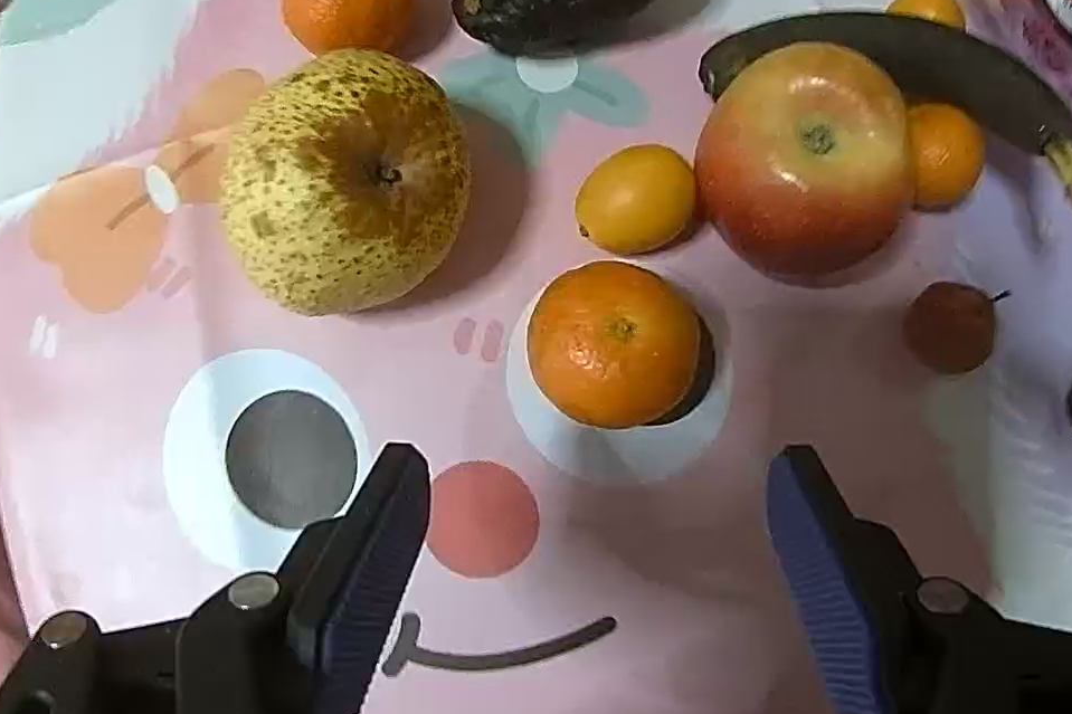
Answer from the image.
Q: If the tangerine at (615,345) were pushed toward the right edge of the photo, would it get horizontally farther from the dark banana at (906,65)?
A: no
Q: Suppose the picture is mirrored left-to-right. Is the tangerine at (615,345) then to the left or right of the apple at (803,159)?
A: right
Q: Which sideways nudge to the pear at (343,181) is the risky one with the dark banana at (906,65) nearby, left or right from the camera's view?
A: right
